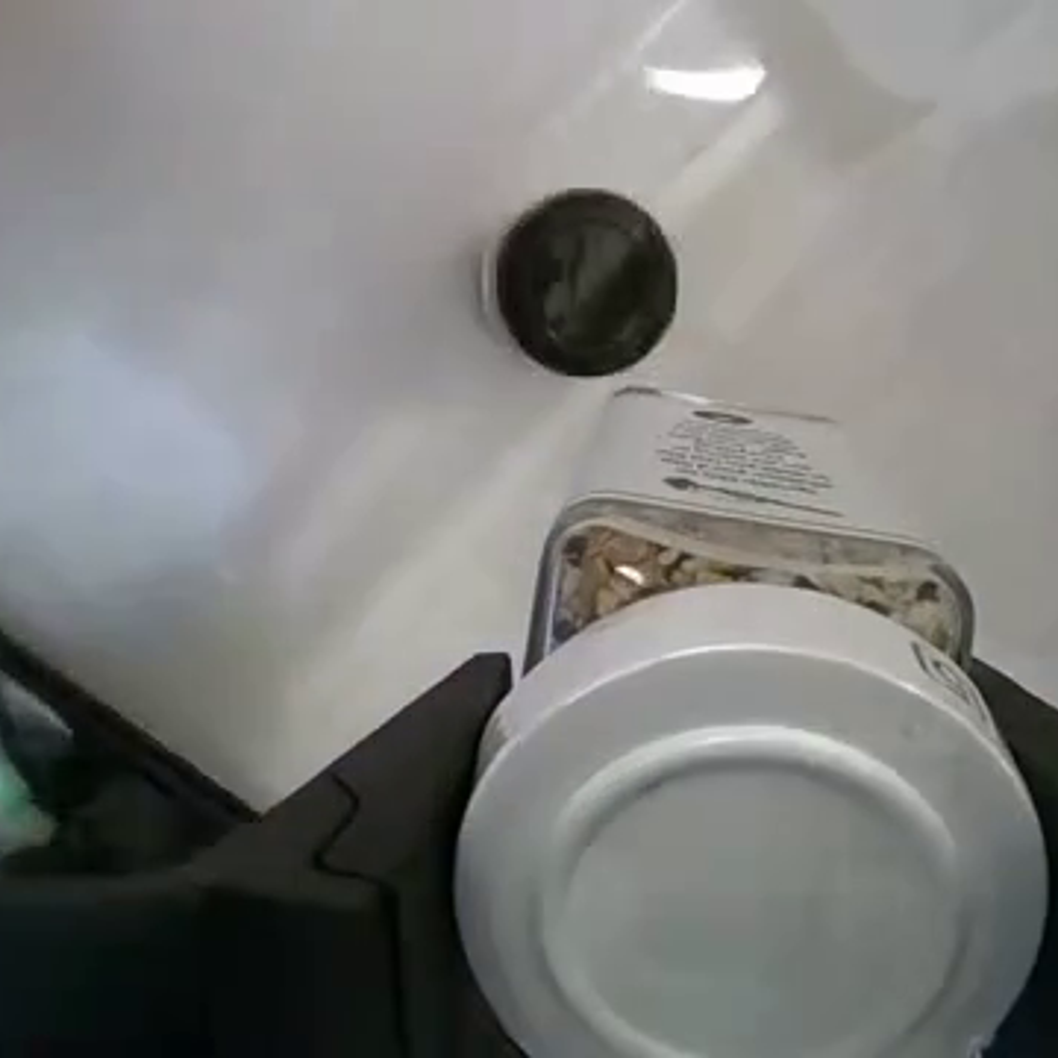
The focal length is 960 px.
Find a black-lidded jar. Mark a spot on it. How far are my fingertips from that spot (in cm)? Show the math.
Where the fingertips would meet: pixel (708, 703), depth ≈ 11.0 cm
Black-lidded jar: pixel (589, 280), depth ≈ 22.9 cm
Ahead = object depth − fingertip depth = 22.9 − 11.0 = 11.9 cm
Right of the fingertips ≈ -1.8 cm
Down from the fingertips ≈ -8.1 cm
Total distance = √(ahead² + right² + down²) = √(11.9² + (-1.8)² + (-8.1)²) = 14.5 cm
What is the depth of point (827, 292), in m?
0.35
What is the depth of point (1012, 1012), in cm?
7.7
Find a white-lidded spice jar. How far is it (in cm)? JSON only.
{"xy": [747, 853], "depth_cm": 6.9}
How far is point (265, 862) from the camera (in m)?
0.06
